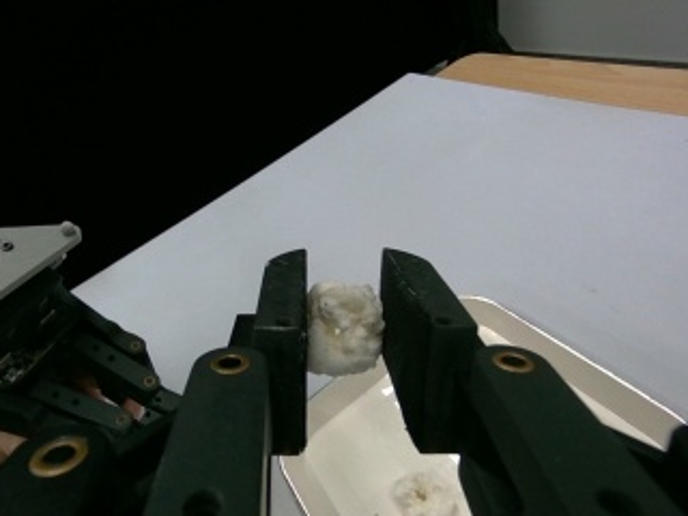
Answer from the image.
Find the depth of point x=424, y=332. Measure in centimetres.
7.6 cm
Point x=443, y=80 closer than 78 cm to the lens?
yes
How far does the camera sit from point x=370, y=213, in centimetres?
40.8 cm
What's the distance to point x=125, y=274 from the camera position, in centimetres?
47.7 cm
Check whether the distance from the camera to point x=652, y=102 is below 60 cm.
yes
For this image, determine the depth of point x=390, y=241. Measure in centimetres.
37.1 cm
